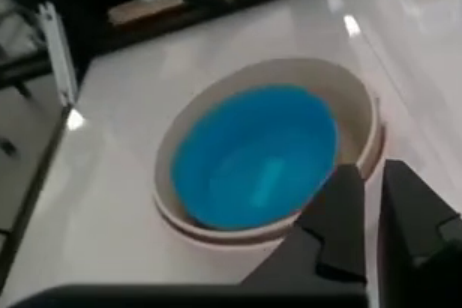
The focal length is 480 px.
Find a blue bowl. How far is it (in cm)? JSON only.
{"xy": [254, 160], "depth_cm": 39.3}
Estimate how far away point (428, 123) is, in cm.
47.6
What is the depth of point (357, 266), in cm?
6.4
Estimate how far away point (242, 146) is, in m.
0.407
